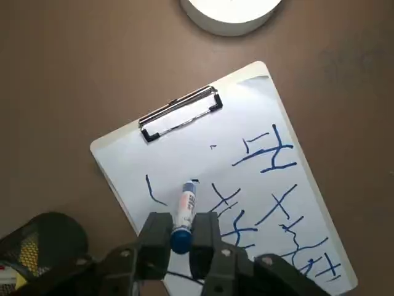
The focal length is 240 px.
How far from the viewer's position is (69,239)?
0.259 meters

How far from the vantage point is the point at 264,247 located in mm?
292

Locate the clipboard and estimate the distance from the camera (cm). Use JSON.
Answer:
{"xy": [257, 68], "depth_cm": 26.8}

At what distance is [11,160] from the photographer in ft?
0.899

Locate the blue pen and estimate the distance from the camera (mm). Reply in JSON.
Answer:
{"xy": [185, 212], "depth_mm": 152}

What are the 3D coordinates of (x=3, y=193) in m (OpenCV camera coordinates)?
(-0.231, 0.051, 0.278)

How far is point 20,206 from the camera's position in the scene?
0.281m

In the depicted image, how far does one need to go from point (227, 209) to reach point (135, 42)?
0.717 ft

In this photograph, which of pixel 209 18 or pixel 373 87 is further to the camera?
pixel 373 87

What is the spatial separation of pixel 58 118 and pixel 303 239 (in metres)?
0.325

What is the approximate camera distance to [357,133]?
281 millimetres

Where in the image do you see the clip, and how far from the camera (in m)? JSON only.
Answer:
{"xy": [180, 112], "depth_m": 0.268}

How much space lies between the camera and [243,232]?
0.289 metres

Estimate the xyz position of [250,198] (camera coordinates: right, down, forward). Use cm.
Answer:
(6.2, 5.7, 28.5)

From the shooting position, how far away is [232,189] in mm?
282

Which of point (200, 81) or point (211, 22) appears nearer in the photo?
point (211, 22)

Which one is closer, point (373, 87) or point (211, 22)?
point (211, 22)

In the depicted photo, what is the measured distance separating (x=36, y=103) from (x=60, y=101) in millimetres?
27

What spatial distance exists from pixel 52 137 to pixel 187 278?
23.4 cm

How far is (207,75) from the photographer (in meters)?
0.269
